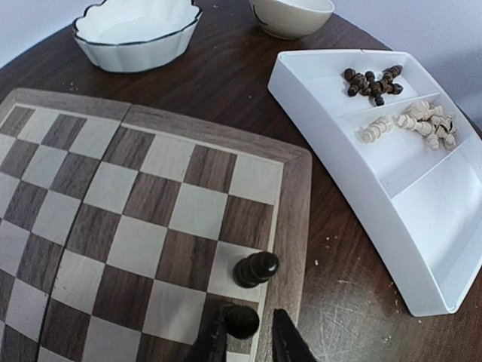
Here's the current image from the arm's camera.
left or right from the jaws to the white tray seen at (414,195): right
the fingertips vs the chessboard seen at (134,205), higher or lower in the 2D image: lower
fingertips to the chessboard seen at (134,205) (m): 0.09
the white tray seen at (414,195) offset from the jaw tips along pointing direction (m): 0.14
